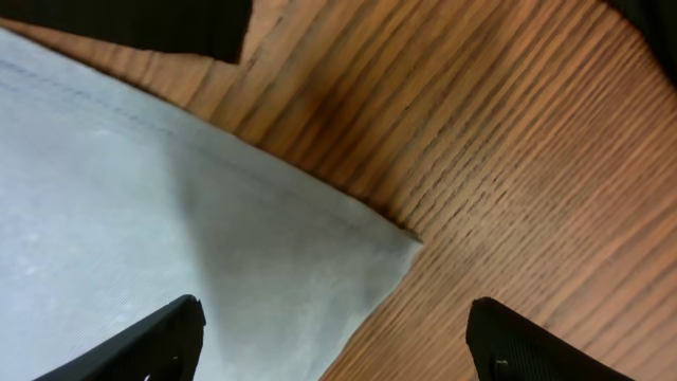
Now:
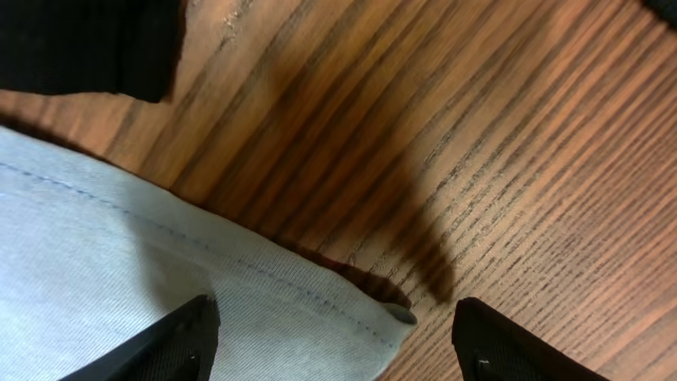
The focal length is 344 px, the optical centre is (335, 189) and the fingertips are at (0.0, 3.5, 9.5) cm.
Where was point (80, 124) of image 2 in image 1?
[171, 82]
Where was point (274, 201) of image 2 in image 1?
[313, 143]
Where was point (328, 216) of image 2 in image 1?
[354, 155]
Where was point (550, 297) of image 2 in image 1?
[531, 226]
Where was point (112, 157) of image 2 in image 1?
[192, 107]
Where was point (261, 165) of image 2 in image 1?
[304, 114]
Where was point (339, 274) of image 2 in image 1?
[362, 203]
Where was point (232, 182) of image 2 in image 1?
[280, 128]
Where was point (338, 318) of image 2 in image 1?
[360, 239]
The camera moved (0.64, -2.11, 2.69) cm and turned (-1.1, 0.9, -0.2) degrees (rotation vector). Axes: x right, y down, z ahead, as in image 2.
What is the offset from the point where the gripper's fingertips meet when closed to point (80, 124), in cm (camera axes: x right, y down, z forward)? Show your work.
In image 1: (171, 82)
Lens distortion: small
Corrected for the turn = (171, 82) rotated by (1.1, -0.9, 0.2) degrees = (164, 73)
Parallax in x = 164 - 80 = 84 px
Pixels from centre = 164 - 335 = -171 px
Depth = (focal length × move right - pixels from centre × move ahead) / parallax = (344 × 0.64 - (-171) × 2.69) / 84 = (220.16 - (-459.99)) / 84 = 680.15 / 84 = 8.1 cm
Right of the camera = (x - centre x) × depth / focal length = (80 - 335) × 8.1 / 344 = -6.0 cm
Down from the camera = (y - centre y) × depth / focal length = (124 - 189) × 8.1 / 344 = -1.5 cm
From the fingertips = (right, down, depth) - fingertips = (-6.0, -1.5, 8.1) - (0.0, 3.5, 9.5) = (-6.0, -5.0, -1.4) cm
Between the fingers? no
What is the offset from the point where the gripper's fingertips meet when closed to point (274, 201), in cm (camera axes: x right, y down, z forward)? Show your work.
In image 1: (313, 143)
Lens distortion: small
Corrected for the turn = (313, 143) rotated by (1.1, -0.9, 0.2) degrees = (308, 136)
Parallax in y = 136 - 201 = -65 px
Pixels from centre = 136 - 189 = -53 px
Depth = (focal length × move down - pixels from centre × move ahead) / parallax = (344 × (-2.11) - (-53) × 2.69) / (-65) = (-725.84 - (-142.57)) / (-65) = -583.27 / (-65) = 9.0 cm
Right of the camera = (x - centre x) × depth / focal length = (274 - 335) × 9.0 / 344 = -1.6 cm
Down from the camera = (y - centre y) × depth / focal length = (201 - 189) × 9.0 / 344 = 0.3 cm
From the fingertips = (right, down, depth) - fingertips = (-1.6, 0.3, 9.0) - (0.0, 3.5, 9.5) = (-1.6, -3.2, -0.5) cm
Between the fingers? no
